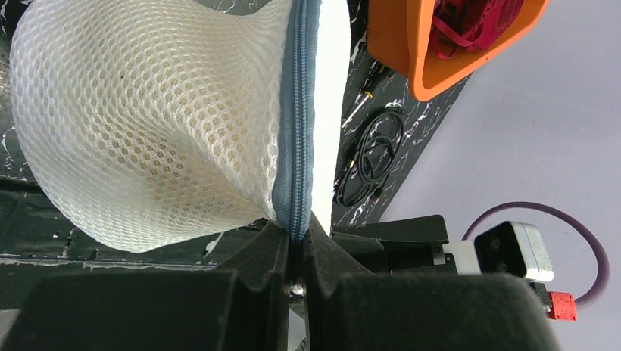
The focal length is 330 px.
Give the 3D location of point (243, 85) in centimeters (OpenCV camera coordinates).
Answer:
(-2.3, -3.1, 11.3)

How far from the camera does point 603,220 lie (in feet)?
2.011

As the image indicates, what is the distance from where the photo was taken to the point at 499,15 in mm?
446

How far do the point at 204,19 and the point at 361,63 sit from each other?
36.7cm

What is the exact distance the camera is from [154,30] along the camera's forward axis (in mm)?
121

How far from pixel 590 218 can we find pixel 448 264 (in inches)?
21.87

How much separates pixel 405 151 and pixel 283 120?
0.640m

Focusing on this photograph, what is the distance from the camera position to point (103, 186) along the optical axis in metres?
0.134

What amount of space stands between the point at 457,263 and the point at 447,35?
28.7 cm

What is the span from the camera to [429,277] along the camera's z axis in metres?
0.034

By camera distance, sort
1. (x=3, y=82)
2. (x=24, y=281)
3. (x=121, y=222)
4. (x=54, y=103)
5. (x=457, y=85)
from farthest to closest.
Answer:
(x=457, y=85) → (x=24, y=281) → (x=3, y=82) → (x=121, y=222) → (x=54, y=103)

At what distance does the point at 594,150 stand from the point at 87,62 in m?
0.825

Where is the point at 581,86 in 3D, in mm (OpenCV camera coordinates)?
(558, -183, 682)

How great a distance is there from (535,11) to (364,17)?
13.18 inches

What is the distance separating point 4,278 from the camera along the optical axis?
10.67 inches

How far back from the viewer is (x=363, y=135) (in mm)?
542

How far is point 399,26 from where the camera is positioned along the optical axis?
37.5cm

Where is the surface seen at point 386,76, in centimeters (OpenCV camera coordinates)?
(11.4, -14.8, 49.4)

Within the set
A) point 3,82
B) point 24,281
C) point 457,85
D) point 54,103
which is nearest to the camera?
point 54,103

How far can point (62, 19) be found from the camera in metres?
0.127

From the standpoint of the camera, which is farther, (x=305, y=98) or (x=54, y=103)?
(x=54, y=103)

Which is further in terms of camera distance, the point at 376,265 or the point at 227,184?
the point at 376,265

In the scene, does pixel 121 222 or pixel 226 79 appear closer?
pixel 226 79
